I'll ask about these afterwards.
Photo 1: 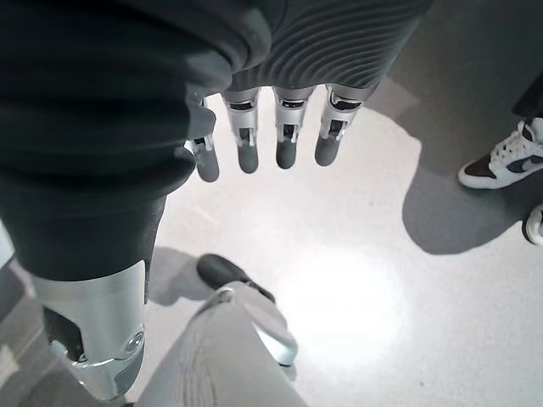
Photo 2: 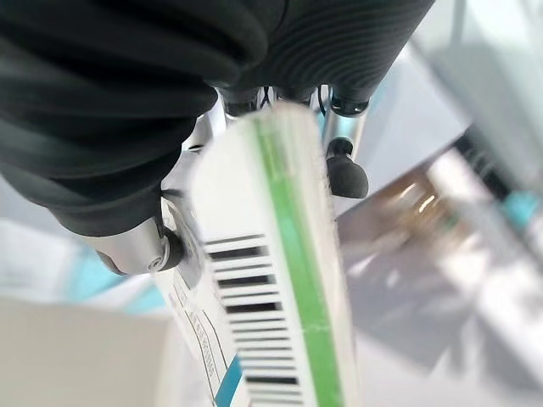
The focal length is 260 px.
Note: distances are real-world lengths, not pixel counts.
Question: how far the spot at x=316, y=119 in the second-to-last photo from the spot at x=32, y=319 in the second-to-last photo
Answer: 76.2 cm

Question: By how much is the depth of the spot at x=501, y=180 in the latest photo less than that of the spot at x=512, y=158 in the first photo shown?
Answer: 31.0 cm

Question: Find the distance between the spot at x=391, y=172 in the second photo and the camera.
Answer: 16.9 cm

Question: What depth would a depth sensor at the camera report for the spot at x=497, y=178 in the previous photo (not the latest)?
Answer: 52.0 cm

